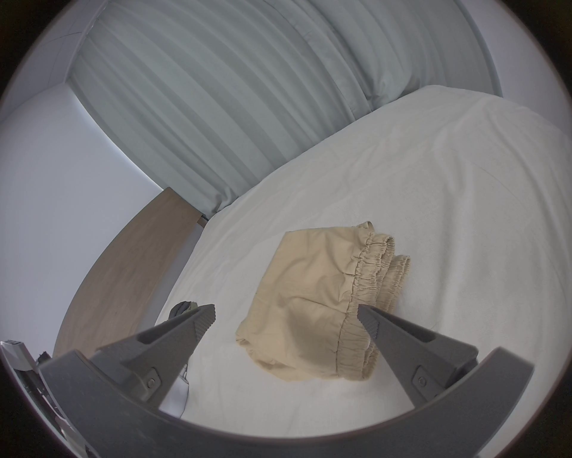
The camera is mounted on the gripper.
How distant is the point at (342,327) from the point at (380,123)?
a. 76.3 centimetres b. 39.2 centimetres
a
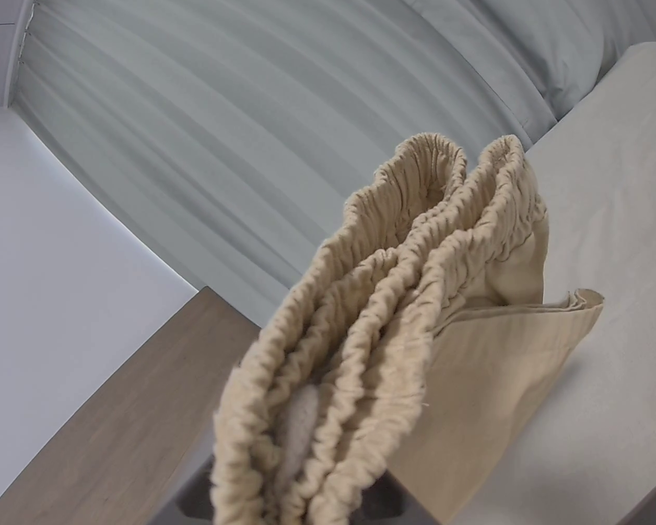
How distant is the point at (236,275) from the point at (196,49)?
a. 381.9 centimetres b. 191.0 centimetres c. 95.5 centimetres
c
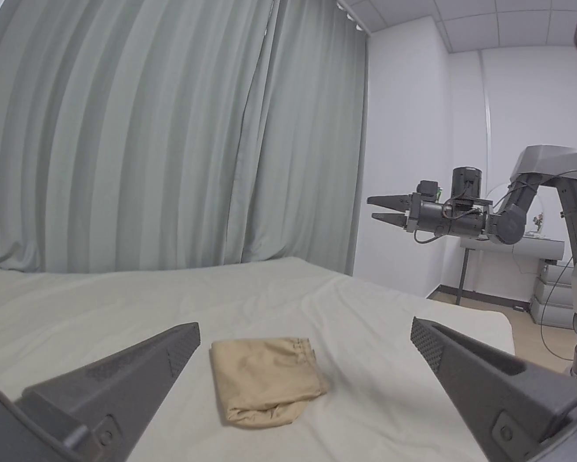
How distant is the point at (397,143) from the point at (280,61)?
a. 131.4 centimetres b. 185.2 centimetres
a
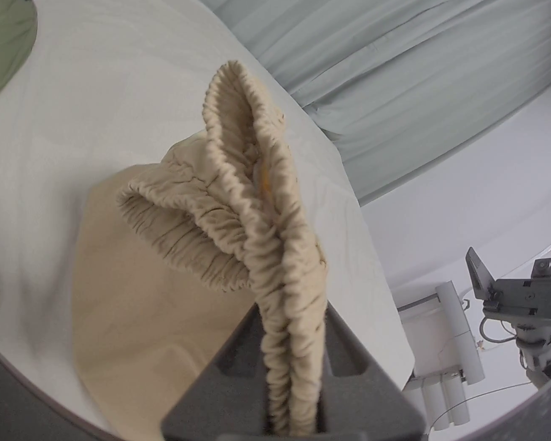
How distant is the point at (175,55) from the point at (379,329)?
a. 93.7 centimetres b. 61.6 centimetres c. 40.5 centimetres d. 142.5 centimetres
a
